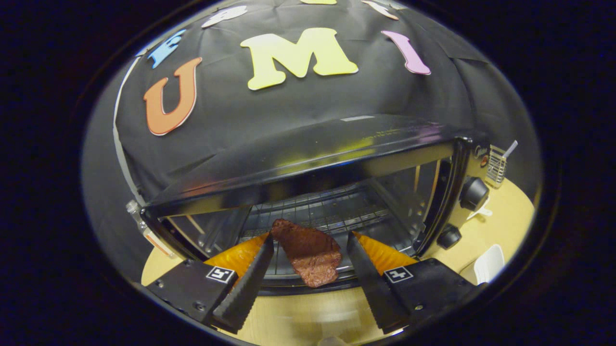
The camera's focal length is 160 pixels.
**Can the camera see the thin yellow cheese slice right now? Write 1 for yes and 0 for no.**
0

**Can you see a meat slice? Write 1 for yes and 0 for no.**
1

